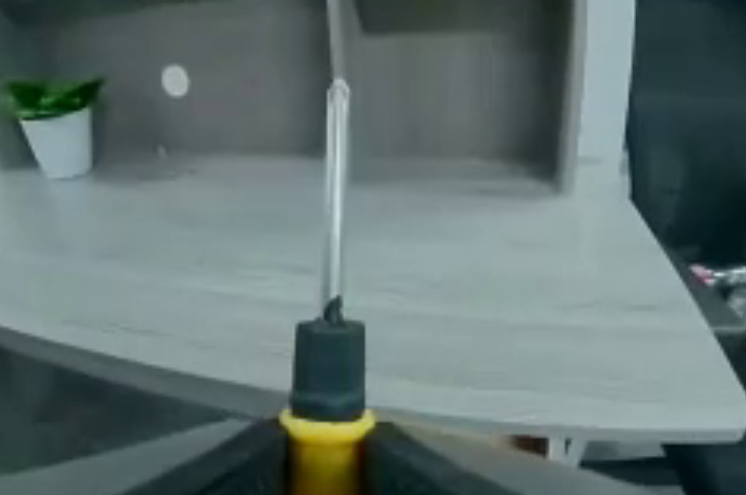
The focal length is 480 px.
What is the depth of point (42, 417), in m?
0.776
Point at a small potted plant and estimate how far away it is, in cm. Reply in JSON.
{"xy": [55, 112], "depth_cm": 62.9}
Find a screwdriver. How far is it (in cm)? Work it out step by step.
Pixel: (328, 417)
Opposite edges: (280, 415), (373, 415)
Apparent size = 373 - 280 = 93 px
Actual size ≈ 2.1 cm
Distance = focal length * actual size / apparent size = 480 * 2.1 / 93 = 10.8 cm
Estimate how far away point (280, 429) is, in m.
0.102
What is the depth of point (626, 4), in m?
0.510
